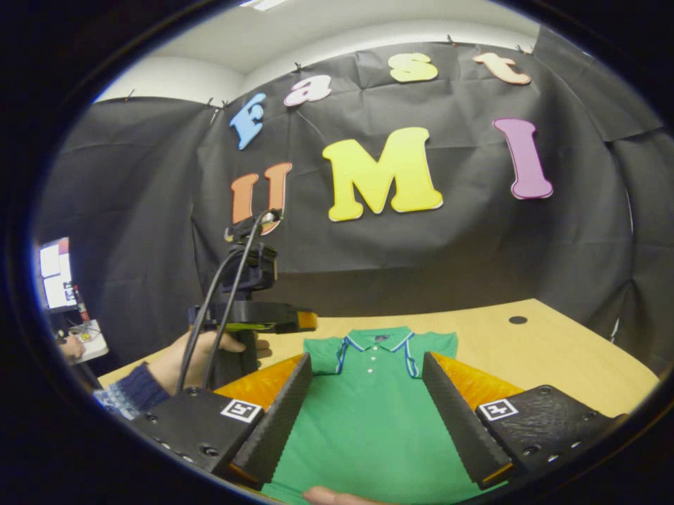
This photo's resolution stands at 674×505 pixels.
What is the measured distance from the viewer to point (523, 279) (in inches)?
19.96

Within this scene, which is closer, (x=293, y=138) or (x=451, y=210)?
(x=451, y=210)

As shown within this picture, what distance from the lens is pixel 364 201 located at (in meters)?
0.656

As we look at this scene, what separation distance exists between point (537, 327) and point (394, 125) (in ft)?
2.655

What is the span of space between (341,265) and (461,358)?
1.456 feet

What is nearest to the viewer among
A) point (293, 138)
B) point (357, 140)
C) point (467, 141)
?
point (467, 141)

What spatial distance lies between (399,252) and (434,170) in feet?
0.985

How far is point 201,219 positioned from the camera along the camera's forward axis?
35.91 inches

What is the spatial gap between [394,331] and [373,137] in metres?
0.679

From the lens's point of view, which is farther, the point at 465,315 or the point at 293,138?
the point at 293,138

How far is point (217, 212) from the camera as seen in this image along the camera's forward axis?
89.4cm

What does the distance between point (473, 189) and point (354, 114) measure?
1.693 ft

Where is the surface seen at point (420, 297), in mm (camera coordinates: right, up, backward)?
(247, -153, -623)

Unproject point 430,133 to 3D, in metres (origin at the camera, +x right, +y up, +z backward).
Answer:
(0.277, 0.433, -0.574)

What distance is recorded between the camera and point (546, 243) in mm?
452

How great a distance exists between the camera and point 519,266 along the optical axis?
50.5 cm

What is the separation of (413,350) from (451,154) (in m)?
0.617

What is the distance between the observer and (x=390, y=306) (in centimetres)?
65.3

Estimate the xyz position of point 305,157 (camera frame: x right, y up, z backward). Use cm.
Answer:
(-12.2, 38.8, -74.4)

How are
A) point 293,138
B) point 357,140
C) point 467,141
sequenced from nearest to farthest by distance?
point 467,141 < point 357,140 < point 293,138

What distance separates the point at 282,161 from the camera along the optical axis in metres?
0.784

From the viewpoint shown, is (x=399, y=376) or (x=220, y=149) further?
(x=220, y=149)

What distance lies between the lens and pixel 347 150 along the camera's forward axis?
679mm
